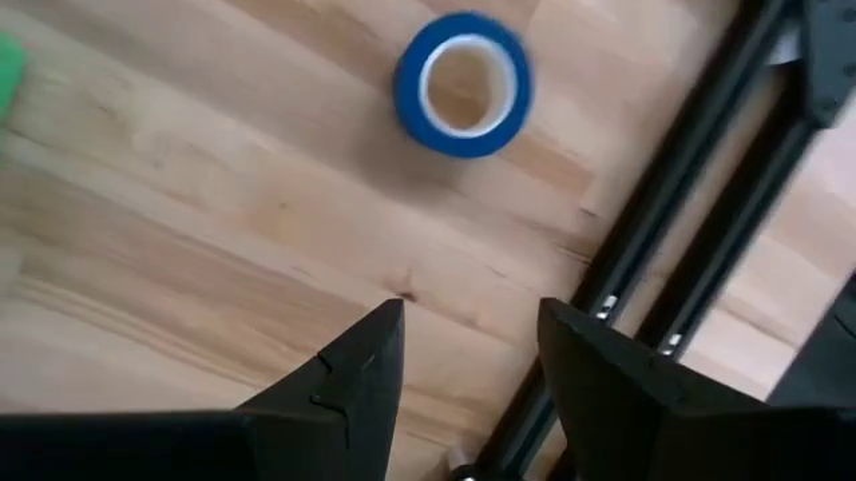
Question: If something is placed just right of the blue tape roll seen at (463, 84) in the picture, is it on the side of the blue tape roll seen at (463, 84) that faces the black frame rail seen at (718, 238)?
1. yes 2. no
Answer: 1.

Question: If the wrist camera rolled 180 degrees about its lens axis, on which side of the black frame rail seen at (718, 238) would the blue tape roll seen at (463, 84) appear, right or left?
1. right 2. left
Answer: 1.

